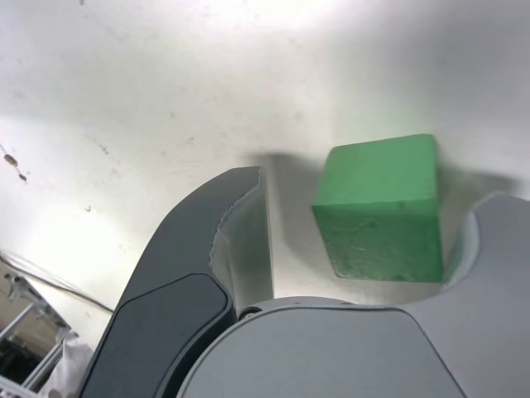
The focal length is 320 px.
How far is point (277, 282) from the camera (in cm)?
22.0
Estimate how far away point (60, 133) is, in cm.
20.0
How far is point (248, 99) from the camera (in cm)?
13.9
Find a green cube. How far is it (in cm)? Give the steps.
Position in the image: (381, 203)
Edge pixels: (314, 217), (438, 209)
Apparent size = √((438 - 314)² + (217 - 209)²) = 124 px
True size ≈ 3.8 cm
Depth = focal length × true size / apparent size = 320 × 3.8 / 124 = 9.8 cm
